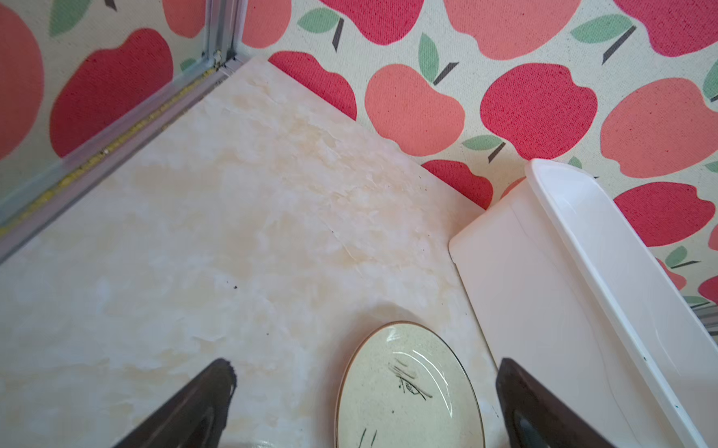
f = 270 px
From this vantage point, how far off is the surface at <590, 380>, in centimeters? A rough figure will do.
28 cm

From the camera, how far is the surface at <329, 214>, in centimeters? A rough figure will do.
38 cm

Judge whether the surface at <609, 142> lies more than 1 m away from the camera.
No

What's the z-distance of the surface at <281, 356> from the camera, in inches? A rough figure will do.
11 in

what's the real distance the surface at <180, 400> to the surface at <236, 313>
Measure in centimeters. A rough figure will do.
21 cm

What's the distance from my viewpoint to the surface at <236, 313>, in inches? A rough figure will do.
11 in

